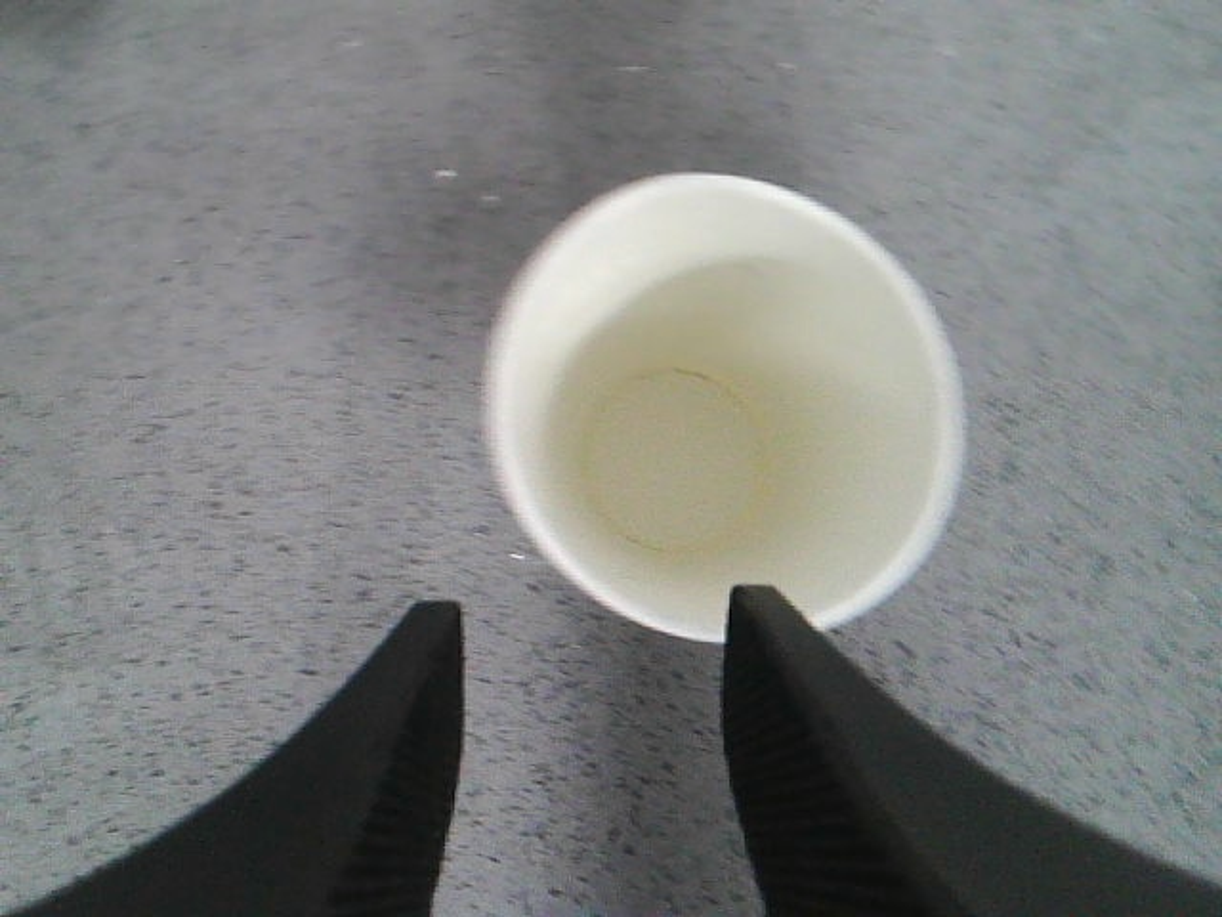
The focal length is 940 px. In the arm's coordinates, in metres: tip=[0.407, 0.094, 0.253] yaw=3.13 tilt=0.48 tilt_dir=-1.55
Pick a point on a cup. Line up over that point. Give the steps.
Cup: at (722, 405)
Spot straight below the gripper: (588, 606)
Offset right in the image ≈ 0.044 m
Offset up in the image ≈ 0.054 m
Image right, in the arm's axes = (cos(yaw), sin(yaw)) = (cos(3.13), sin(3.13)) = (-1.000, 0.012)
Image up, in the arm's axes = (-sin(yaw), cos(yaw)) = (-0.012, -1.000)
Move = offset right × image right + offset up × image up = 0.044 × (-1.000, 0.012) + 0.054 × (-0.012, -1.000) = (-0.045, -0.053) m
New position = tip + move = (0.407, 0.094) + (-0.045, -0.053) = (0.362, 0.041) m
Distance to move = √((-0.045)² + (-0.053)²) = 0.070 m
Lined up to begin with (within 0.02 m)? 0.070 ≥ 0.02, so no
